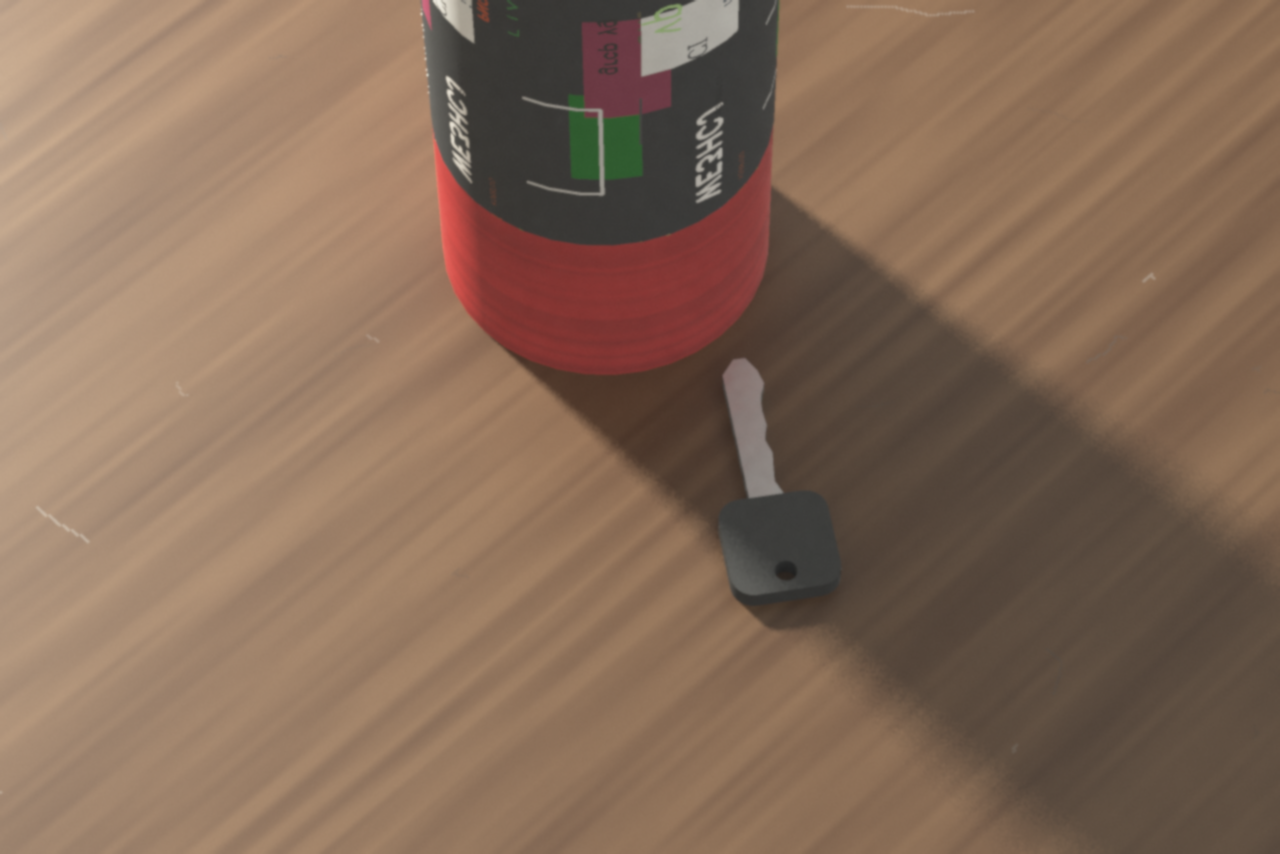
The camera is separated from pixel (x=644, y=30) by 55 centimeters.
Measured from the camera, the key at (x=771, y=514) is 62 centimeters away.
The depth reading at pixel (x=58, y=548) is 62 centimeters.
